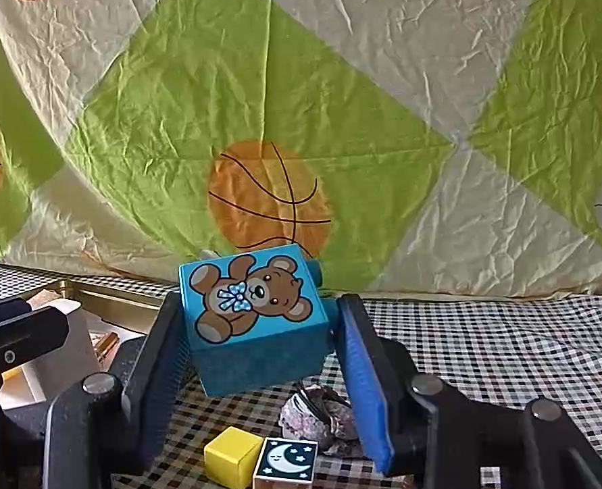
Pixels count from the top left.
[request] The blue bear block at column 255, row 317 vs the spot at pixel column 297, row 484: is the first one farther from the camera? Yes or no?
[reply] No.
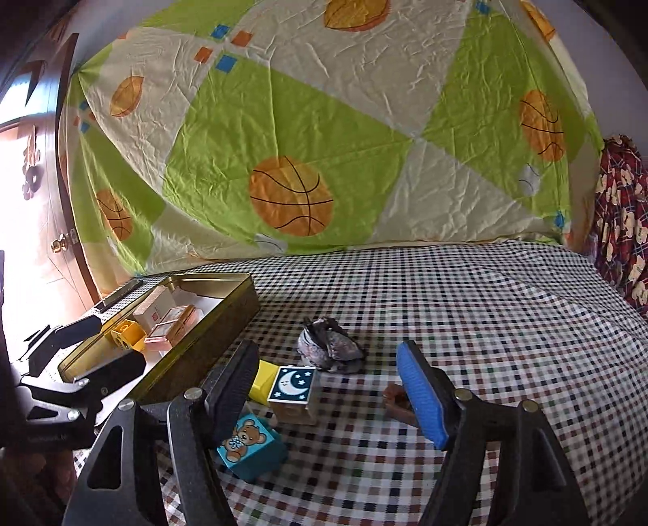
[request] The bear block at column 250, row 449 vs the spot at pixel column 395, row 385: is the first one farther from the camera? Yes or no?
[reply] No.
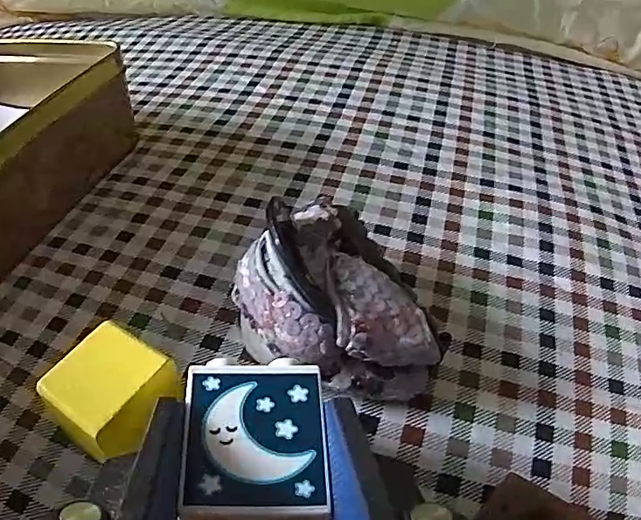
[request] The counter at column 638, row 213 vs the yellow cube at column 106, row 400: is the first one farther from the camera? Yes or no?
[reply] Yes.
